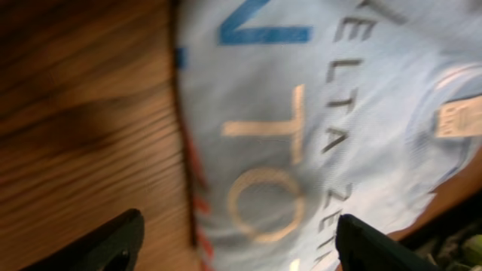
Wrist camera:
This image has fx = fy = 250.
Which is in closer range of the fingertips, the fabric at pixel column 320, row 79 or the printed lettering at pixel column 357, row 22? the fabric
